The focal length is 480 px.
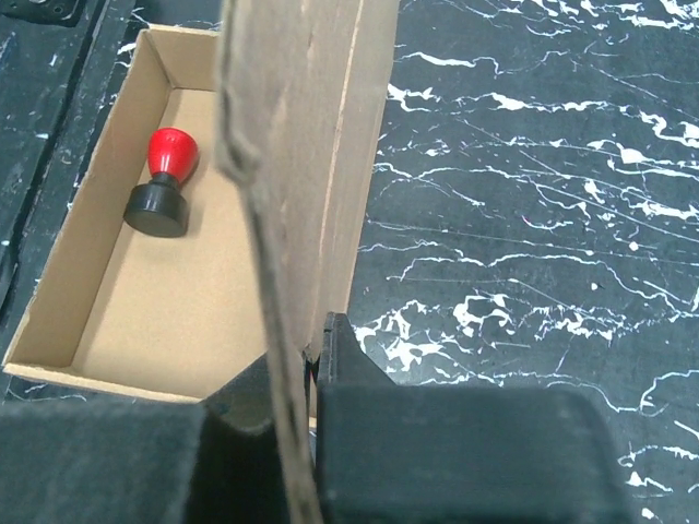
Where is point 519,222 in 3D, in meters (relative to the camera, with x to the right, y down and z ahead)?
(0.133, -0.031, 0.372)

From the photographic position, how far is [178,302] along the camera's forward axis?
336 mm

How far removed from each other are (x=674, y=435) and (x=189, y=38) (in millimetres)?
448

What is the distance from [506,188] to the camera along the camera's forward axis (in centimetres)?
38.1

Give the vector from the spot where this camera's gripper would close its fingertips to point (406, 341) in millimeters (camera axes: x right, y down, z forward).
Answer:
(51, 38, 193)

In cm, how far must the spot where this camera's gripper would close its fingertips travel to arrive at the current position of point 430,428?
11.8

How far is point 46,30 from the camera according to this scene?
0.425 meters

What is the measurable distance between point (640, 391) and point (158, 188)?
37.0cm

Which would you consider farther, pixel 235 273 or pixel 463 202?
pixel 463 202

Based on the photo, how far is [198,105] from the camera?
1.286 feet

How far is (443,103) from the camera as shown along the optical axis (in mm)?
405

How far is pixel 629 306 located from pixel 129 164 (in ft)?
1.282

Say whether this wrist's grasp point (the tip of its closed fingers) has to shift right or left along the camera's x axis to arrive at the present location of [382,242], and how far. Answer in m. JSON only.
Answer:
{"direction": "right", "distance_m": 0.035}

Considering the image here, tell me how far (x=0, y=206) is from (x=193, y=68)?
190mm

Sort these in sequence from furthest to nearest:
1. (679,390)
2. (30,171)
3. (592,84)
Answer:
(592,84), (30,171), (679,390)

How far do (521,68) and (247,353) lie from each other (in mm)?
335

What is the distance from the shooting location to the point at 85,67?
0.414m

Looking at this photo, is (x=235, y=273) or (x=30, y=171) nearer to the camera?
(x=235, y=273)

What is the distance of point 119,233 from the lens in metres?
0.353

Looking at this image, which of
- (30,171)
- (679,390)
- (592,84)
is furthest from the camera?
(592,84)

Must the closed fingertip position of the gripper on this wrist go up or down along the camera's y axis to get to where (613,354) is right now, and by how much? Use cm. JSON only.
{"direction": "down", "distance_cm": 4.8}

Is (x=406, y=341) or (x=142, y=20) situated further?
(x=142, y=20)

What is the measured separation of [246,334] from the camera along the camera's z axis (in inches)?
12.99

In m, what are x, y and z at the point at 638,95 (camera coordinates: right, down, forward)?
(0.250, -0.144, 0.411)

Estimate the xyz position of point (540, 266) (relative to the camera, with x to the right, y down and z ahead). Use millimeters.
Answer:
(145, 4, 361)

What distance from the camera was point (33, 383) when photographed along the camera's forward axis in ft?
1.078

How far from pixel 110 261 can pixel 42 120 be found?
15.6 cm
